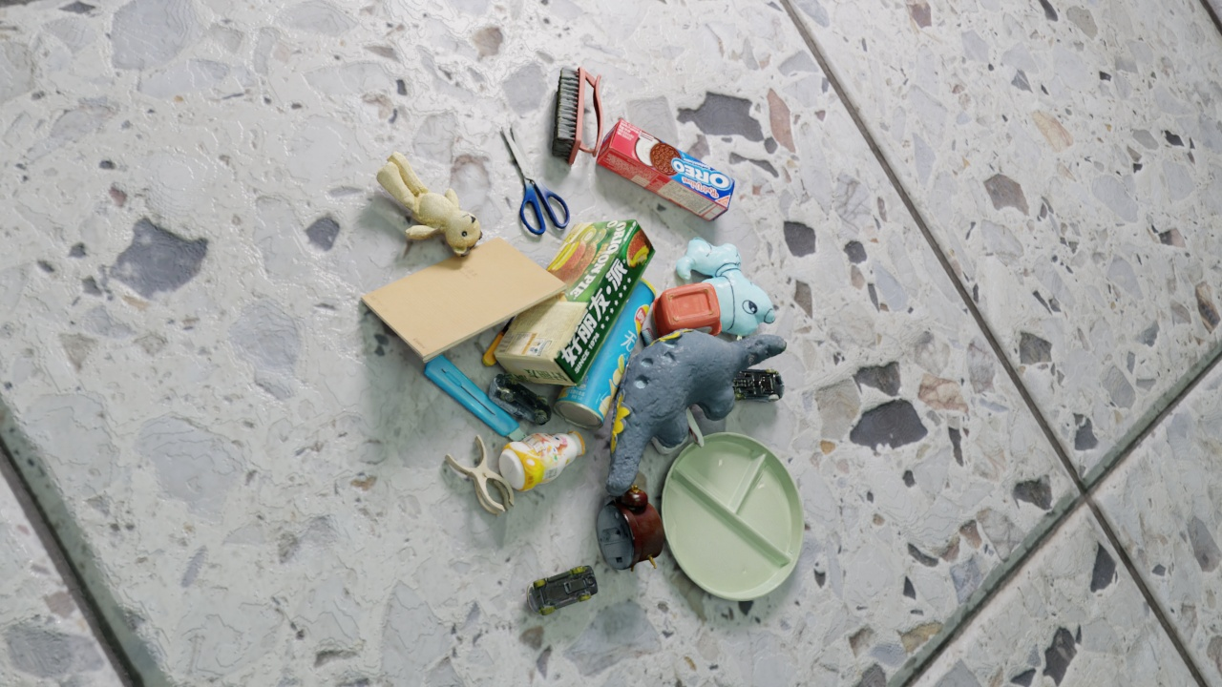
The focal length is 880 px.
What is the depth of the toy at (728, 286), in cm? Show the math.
Opposite edges: (690, 240), (758, 327)
Physical span ≈ 16.4 cm
Apparent span = √((758 - 690)² + (327 - 240)²) = 110 px
Depth = focal length · physical span / apparent span = 880 · 16.4 / 110 = 131.2 cm
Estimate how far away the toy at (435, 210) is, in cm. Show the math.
Opposite edges: (376, 175), (476, 245)
Physical span ≈ 15.6 cm
Apparent span = √((476 - 376)² + (245 - 175)²) = 122 px
Depth = focal length · physical span / apparent span = 880 · 15.6 / 122 = 112.5 cm
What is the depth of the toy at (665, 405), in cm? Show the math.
Opposite edges: (607, 477), (786, 344)
Physical span ≈ 29.5 cm
Apparent span = √((786 - 607)² + (477 - 344)²) = 223 px
Depth = focal length · physical span / apparent span = 880 · 29.5 / 223 = 116.4 cm
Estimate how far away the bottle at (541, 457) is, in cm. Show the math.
Opposite edges: (499, 473), (585, 443)
Physical span ≈ 11.3 cm
Apparent span = √((585 - 499)² + (473 - 443)²) = 91 px
Depth = focal length · physical span / apparent span = 880 · 11.3 / 91 = 109.3 cm
